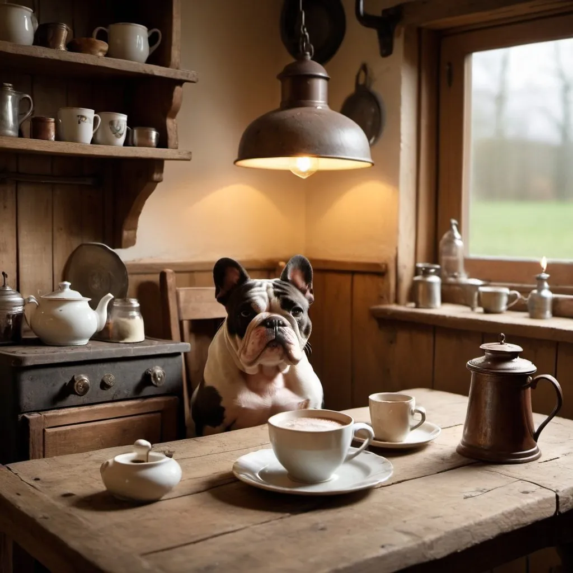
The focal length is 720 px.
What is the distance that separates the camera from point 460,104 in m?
2.67

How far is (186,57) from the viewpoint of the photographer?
2.67 meters

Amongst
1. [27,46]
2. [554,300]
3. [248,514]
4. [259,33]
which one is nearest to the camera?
[248,514]

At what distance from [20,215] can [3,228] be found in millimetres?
69

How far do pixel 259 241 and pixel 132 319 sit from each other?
0.88 metres

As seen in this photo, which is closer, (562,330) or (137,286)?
(562,330)

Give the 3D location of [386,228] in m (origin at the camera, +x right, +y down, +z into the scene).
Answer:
(0.38, -0.22, 2.71)

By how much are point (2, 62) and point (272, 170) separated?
1.17 m

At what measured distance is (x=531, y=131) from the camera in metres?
2.47

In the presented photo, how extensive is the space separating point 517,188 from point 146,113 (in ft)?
4.27

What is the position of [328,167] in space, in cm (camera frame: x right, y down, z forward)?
(12, -34, 204)

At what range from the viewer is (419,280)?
2.58 m

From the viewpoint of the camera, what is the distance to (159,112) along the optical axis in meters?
2.33

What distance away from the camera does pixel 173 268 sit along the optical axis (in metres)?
2.65

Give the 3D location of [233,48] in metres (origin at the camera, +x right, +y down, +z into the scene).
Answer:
(-0.21, -0.93, 2.81)

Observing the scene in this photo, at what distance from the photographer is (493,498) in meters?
1.18

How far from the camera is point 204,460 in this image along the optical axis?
4.53 feet

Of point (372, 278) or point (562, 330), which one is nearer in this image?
point (562, 330)

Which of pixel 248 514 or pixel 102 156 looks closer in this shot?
pixel 248 514

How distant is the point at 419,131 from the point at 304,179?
1.87 feet

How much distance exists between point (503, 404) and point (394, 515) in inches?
15.8

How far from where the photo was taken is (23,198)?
2334 millimetres

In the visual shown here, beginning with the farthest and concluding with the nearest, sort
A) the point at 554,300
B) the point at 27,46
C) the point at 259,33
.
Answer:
1. the point at 259,33
2. the point at 554,300
3. the point at 27,46
